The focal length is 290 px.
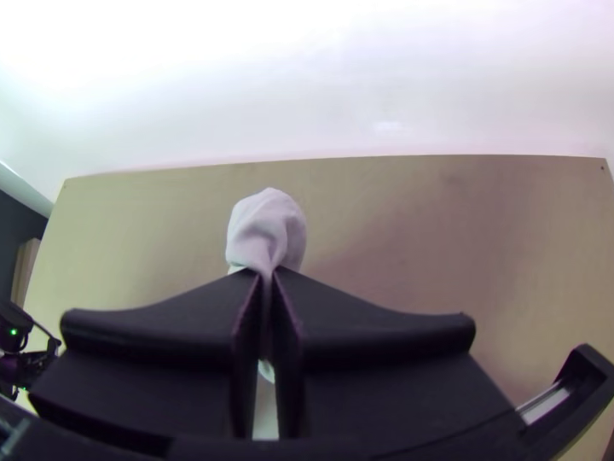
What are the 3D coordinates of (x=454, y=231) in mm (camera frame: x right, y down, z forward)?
(178, 6, 320)

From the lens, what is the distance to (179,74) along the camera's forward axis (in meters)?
0.312

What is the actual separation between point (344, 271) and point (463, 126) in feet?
0.835

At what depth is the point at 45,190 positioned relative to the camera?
76.3 cm

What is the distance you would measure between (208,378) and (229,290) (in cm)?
3.5

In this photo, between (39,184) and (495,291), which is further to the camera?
(39,184)

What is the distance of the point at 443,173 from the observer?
349 millimetres

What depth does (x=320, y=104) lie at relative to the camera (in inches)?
13.84

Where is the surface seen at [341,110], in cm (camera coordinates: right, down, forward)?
(4.8, -15.4, 35.8)

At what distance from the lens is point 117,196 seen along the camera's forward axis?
498 millimetres

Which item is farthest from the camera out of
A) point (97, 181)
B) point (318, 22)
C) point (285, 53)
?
point (97, 181)

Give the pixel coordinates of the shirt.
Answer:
(267, 225)

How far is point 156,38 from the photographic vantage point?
10.06 inches

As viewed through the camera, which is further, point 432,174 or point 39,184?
point 39,184

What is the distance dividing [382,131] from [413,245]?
0.536 ft

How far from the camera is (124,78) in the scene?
0.312 m

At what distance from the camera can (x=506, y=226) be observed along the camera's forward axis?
30.1cm

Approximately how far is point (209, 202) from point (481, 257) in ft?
1.259
